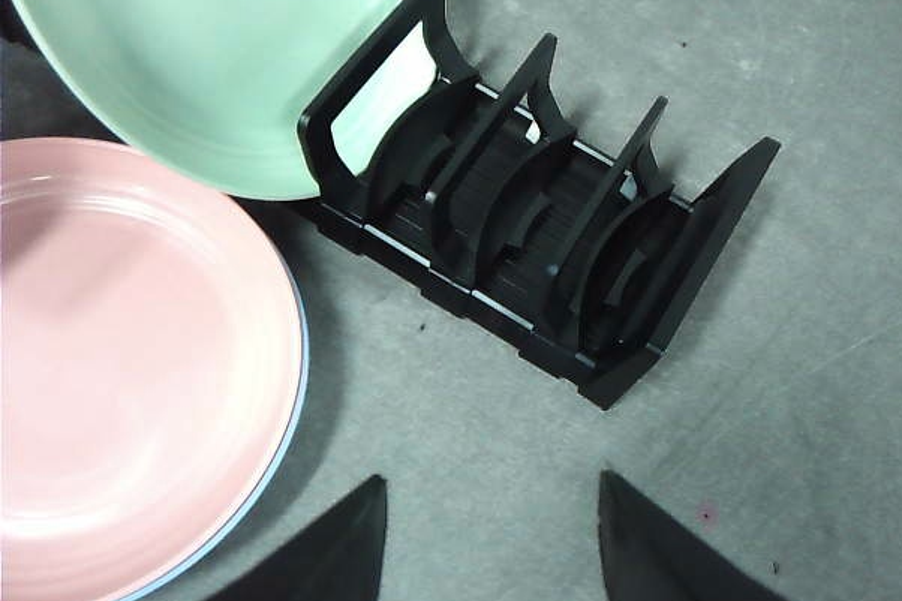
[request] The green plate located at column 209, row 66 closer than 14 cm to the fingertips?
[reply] No.
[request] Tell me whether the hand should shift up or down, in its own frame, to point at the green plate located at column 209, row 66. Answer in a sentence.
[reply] In the tool frame, the vertical direction toward the green plate located at column 209, row 66 is up.
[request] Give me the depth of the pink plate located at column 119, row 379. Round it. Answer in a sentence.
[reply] The picture puts the pink plate located at column 119, row 379 at a depth of 30 cm.
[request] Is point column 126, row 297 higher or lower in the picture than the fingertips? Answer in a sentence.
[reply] Point column 126, row 297 is higher in the picture.
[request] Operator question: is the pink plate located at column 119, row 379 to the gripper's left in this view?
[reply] Yes.
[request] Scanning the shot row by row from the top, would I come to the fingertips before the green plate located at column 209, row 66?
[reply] No.
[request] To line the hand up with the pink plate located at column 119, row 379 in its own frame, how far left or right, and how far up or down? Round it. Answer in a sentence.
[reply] The sideways and vertical offset from the gripper's axis to the pink plate located at column 119, row 379 is 16 cm to the left and 5 cm down.
